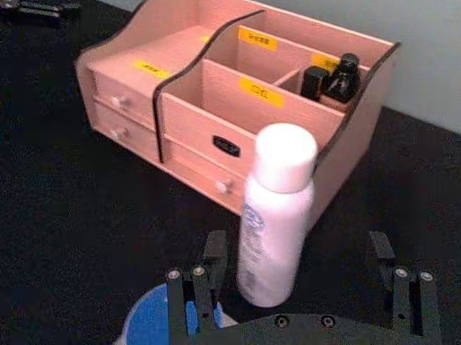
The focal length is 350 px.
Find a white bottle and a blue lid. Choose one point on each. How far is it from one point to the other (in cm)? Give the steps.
White bottle: at (275, 219), depth: about 20.5 cm
Blue lid: at (154, 323), depth: about 20.3 cm
Offset in the image plane: about 9.3 cm
Depth offset = 20.5 - 20.3 = 0.2 cm
Distance = sqrt(offset in the image plane^2 + depth offset^2) = sqrt(9.3^2 + 0.2^2) = 9.3 cm
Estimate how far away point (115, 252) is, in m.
0.290
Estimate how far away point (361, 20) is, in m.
0.497
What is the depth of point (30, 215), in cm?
31.0
